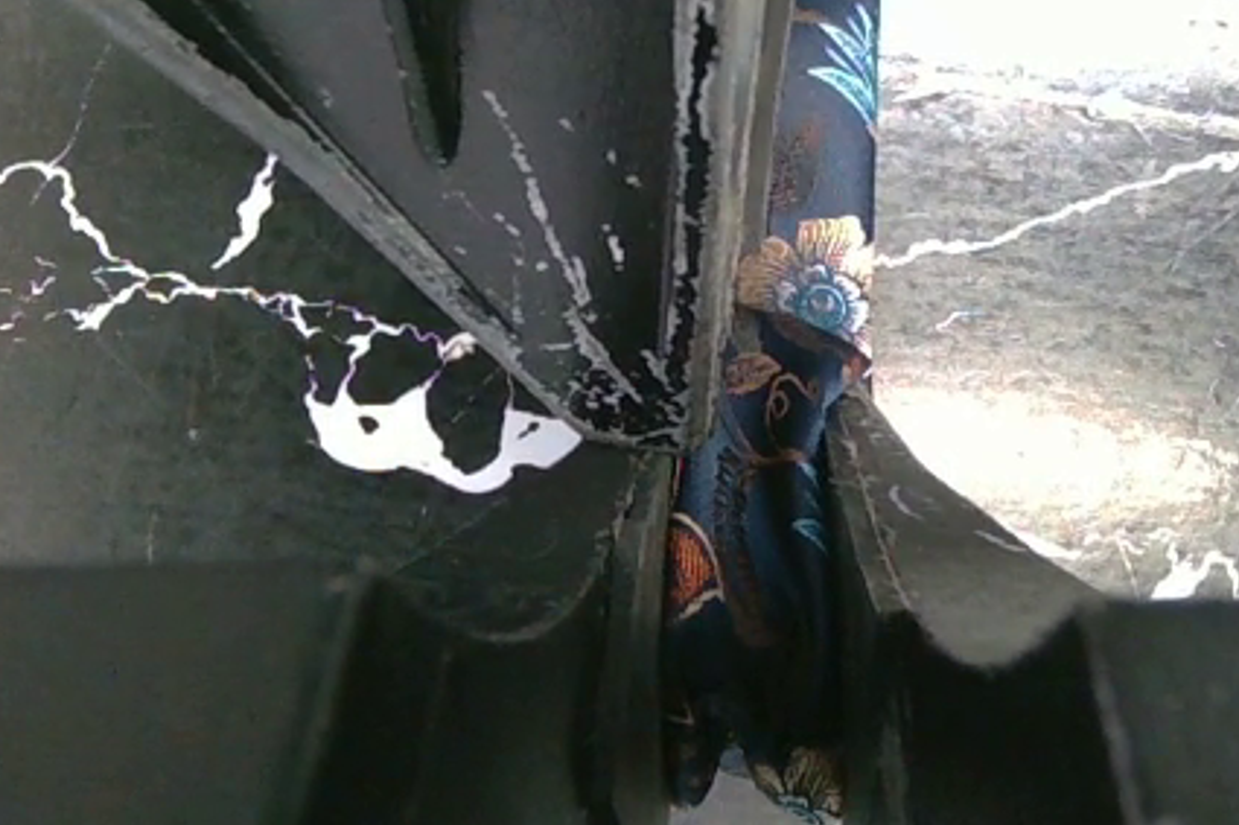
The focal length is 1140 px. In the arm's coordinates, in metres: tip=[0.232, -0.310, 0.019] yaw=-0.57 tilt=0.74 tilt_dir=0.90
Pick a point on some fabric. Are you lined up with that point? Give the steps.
Fabric: pixel (750, 648)
Where the gripper would land if lowered straight down: (762, 400)
Offset right in the image: about -0.004 m
Offset up in the image: about -0.017 m
Image right, in the arm's axes = (cos(yaw), sin(yaw)) = (cos(-0.57), sin(-0.57)) = (0.842, -0.540)
Image up, in the arm's axes = (-sin(yaw), cos(yaw)) = (0.540, 0.842)
Move = offset right * image right + offset up * image up = -0.004 * (0.842, -0.540) + (-0.017) * (0.540, 0.842) = (-0.013, -0.012) m
Goal = tip + move = (0.232, -0.310) + (-0.013, -0.012) = (0.219, -0.322) m
Distance to move = sqrt((-0.013)^2 + (-0.012)^2) = 0.018 m
Lined up (within 0.02 m)? 0.018 < 0.02, so yes
